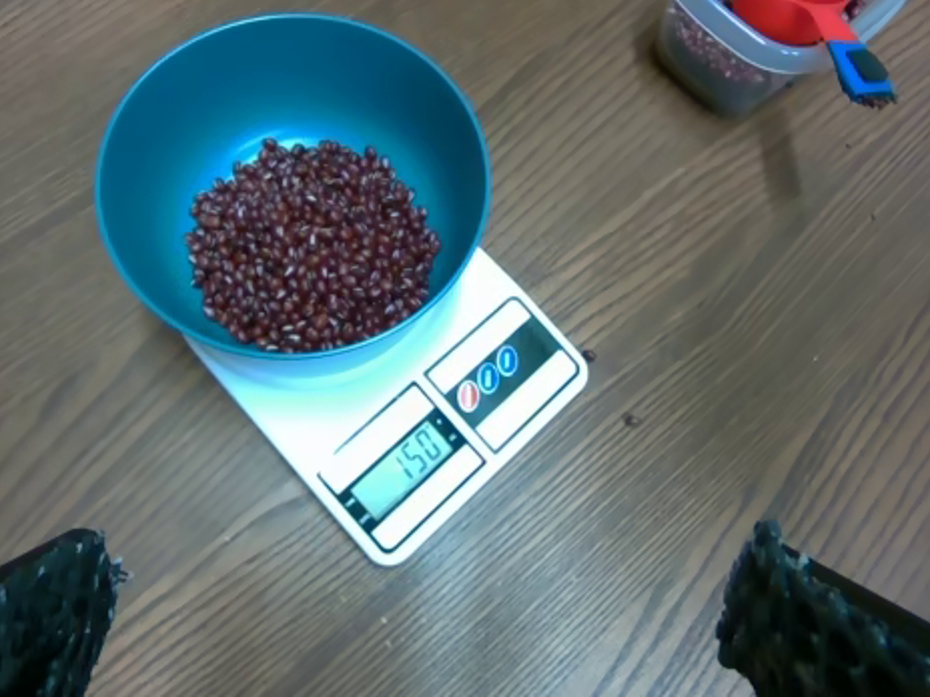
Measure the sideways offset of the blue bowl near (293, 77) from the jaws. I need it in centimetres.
6.9 centimetres to the left
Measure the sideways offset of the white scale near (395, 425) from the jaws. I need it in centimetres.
1.8 centimetres to the left
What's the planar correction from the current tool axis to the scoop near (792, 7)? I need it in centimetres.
21.1 centimetres to the right, 8.1 centimetres up
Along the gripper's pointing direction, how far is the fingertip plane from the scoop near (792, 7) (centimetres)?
About 35.4 centimetres
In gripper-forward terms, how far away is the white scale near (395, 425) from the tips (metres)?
About 0.205 metres
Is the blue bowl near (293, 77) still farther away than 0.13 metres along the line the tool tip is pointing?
Yes
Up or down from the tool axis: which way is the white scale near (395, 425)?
Down
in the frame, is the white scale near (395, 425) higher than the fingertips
Yes
